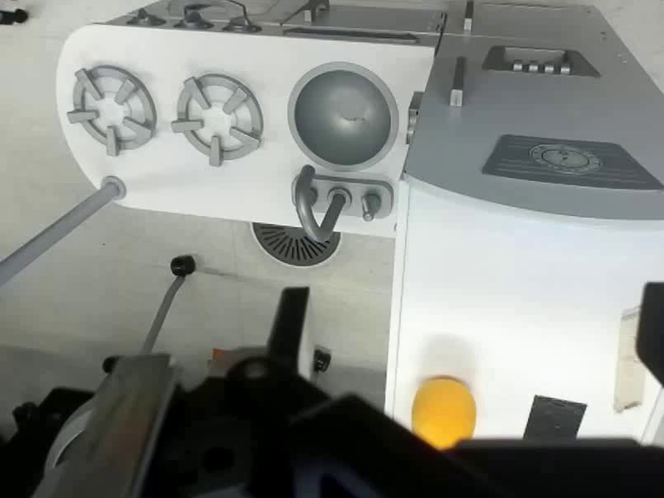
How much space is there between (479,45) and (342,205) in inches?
11.85

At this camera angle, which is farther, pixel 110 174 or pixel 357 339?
pixel 357 339

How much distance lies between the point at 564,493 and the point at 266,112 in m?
0.86

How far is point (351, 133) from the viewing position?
0.92 metres

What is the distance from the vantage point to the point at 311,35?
864 millimetres

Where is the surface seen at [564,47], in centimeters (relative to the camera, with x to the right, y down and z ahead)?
(32.8, -28.5, 83.3)

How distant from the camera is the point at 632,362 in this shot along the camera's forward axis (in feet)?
1.74

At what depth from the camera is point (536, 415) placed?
1.921 feet

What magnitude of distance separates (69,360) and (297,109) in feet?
4.69

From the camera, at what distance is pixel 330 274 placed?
157.1cm

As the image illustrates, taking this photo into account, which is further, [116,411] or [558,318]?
[558,318]

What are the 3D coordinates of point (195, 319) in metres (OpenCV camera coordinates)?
(-0.387, 0.200, 1.754)

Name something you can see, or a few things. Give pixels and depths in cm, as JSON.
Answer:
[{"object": "dark palm", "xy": [575, 472], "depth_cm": 8.8}]

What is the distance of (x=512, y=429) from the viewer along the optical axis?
60.2cm

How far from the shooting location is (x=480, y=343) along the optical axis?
559mm

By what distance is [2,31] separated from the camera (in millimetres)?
1437

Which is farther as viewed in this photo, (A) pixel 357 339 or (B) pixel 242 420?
(A) pixel 357 339

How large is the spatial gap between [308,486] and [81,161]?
1031 millimetres
